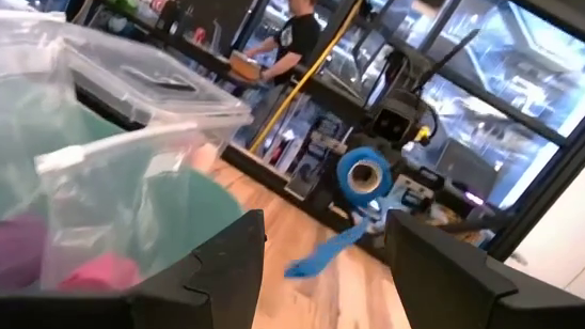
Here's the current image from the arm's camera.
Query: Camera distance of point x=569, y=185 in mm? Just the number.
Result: 668
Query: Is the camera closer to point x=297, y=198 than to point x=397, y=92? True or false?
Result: False
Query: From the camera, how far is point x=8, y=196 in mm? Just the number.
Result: 233
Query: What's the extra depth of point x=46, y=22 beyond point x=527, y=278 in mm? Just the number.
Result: 194
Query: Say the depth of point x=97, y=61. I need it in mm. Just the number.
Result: 334
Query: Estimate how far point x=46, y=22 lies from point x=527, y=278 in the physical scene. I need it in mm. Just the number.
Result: 328
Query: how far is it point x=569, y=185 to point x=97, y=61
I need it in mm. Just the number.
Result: 809
